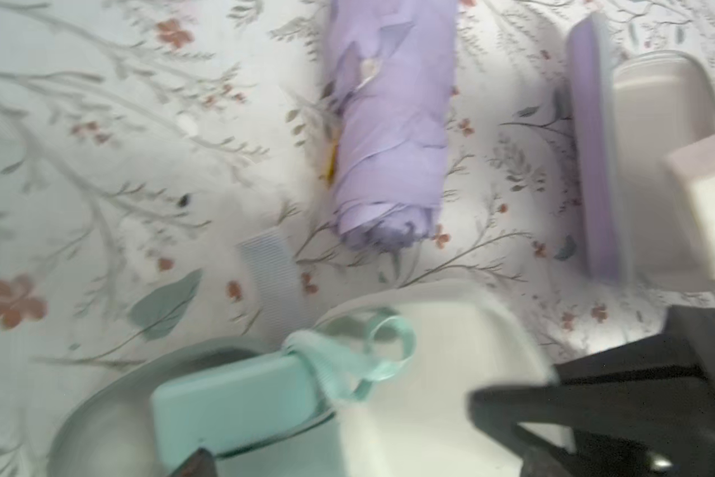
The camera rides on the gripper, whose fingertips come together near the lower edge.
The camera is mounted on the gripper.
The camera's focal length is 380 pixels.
Question: I'm trying to aim at the lilac umbrella seen at [394, 6] — tell me the sideways and up/down shift.
Answer: 0.7 centimetres right, 10.6 centimetres up

Question: I need the approach-axis distance from the fingertips to the lilac umbrella seen at [394, 6].
Answer: 14.0 centimetres

